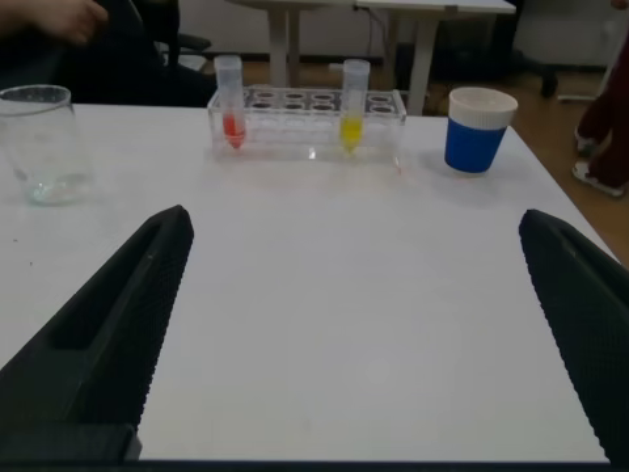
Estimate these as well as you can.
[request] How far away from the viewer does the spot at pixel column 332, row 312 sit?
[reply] Approximately 0.360 m.
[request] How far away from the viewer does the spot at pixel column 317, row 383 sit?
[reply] Approximately 0.307 m.
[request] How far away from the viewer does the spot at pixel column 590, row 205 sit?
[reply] Approximately 1.811 m.
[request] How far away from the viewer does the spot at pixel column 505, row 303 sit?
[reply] Approximately 0.371 m.
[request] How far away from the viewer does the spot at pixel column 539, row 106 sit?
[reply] Approximately 2.692 m.
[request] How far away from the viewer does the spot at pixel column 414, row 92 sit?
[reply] Approximately 1.815 m.
